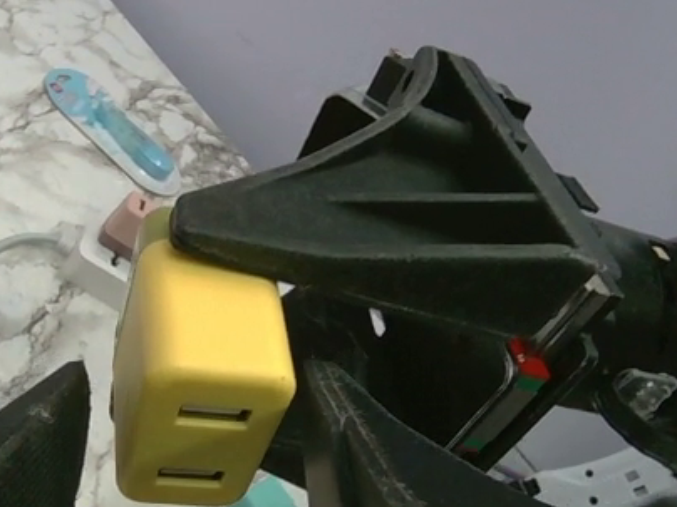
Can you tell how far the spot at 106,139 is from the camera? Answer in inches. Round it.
27 in
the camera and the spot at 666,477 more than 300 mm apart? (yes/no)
yes
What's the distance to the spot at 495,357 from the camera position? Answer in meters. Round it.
0.17 m
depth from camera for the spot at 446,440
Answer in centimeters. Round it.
18 cm
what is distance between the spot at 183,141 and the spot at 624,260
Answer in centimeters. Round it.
64 cm
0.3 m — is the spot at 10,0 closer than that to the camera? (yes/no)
no
